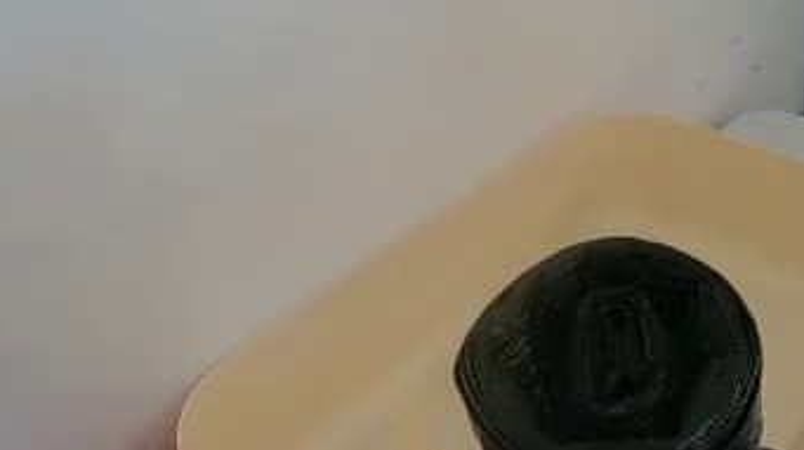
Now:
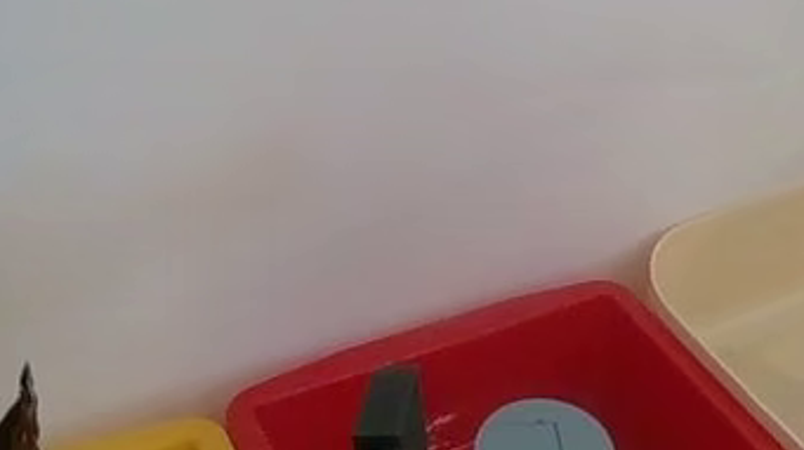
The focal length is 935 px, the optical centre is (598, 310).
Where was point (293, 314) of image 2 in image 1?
out of view
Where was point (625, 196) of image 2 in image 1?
[120, 370]
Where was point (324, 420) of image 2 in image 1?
out of view
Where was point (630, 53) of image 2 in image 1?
[23, 237]
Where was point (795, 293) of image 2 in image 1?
[402, 368]
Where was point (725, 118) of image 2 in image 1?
[205, 248]
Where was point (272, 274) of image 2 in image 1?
out of view
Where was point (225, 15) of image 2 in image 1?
out of view
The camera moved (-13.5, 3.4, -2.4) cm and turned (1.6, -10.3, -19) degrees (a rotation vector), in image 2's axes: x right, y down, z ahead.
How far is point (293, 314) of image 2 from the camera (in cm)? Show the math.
In image 1: out of view, so can't triangulate
Depth ≈ 35.7 cm
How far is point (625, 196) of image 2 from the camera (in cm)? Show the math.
In image 1: (120, 370)
Lens distortion: small
Corrected for the turn = (120, 370) rotated by (-1.6, 10.3, 19) degrees = (315, 269)
Disparity in x = 315 − 625 = -310 px
Pixels from centre = 315 − 598 = -283 px
Depth = (focal length × move right − pixels from centre × move ahead) ÷ disparity = (935 × (-13.5) − (-283) × (-2.4)) ÷ (-310) = (-12622.5 − 679.2) ÷ (-310) = -13301.7 ÷ (-310) = 42.9 cm
